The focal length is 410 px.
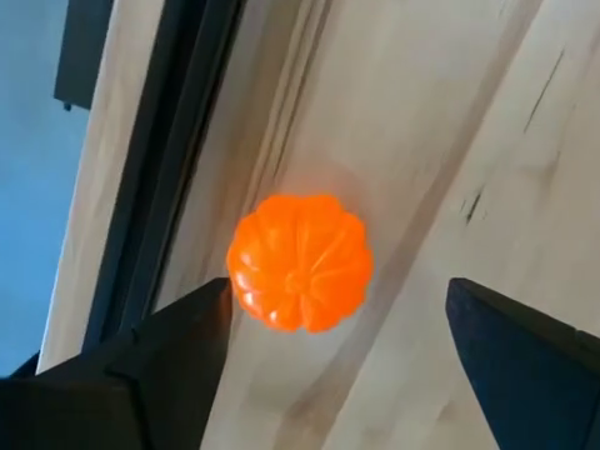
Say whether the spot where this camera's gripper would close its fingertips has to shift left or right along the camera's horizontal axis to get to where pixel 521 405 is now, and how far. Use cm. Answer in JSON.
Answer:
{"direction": "right", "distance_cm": 2.9}

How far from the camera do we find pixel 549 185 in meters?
0.148

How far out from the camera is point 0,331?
0.662ft

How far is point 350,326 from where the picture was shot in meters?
0.175

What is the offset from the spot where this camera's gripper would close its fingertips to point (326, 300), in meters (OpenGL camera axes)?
(-0.005, -0.004, -0.021)

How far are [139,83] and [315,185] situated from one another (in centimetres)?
7.0

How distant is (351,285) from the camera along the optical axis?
0.132 m

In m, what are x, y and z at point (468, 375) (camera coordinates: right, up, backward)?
(0.040, -0.036, -0.095)

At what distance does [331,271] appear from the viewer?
0.130m

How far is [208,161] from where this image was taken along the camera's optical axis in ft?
0.512

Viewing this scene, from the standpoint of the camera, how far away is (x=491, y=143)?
0.145 meters

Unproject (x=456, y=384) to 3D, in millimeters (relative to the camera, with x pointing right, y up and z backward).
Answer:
(71, -72, -180)

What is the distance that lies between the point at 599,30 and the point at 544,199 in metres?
0.059

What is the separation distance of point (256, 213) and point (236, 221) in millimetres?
29

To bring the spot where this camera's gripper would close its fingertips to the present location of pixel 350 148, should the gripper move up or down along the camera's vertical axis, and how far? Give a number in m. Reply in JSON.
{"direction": "up", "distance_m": 0.048}

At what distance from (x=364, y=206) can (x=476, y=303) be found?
0.239 feet

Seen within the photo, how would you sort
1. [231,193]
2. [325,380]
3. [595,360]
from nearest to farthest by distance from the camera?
[595,360] < [231,193] < [325,380]

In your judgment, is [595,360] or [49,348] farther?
[49,348]

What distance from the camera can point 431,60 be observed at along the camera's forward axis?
13.8 centimetres

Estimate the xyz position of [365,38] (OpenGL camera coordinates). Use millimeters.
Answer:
(22, 64, -138)

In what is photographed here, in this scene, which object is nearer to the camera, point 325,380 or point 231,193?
point 231,193

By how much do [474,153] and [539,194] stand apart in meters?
0.030

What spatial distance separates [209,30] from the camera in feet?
0.436

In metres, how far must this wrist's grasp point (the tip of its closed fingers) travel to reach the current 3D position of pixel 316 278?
0.022

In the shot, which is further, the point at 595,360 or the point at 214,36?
the point at 214,36

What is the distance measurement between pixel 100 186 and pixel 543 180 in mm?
163

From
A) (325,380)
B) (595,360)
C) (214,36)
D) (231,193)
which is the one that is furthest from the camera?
(325,380)
